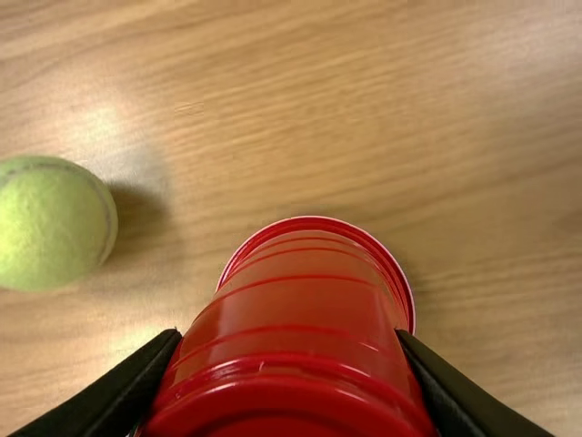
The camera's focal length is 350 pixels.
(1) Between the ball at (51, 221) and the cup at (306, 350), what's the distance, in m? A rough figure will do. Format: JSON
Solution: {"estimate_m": 0.13}
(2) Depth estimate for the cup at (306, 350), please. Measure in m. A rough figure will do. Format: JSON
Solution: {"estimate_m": 0.07}
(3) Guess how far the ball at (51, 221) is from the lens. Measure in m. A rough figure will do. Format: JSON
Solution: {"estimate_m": 0.15}
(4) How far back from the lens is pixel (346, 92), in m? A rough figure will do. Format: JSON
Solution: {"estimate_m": 0.20}
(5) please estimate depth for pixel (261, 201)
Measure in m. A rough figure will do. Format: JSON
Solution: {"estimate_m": 0.20}
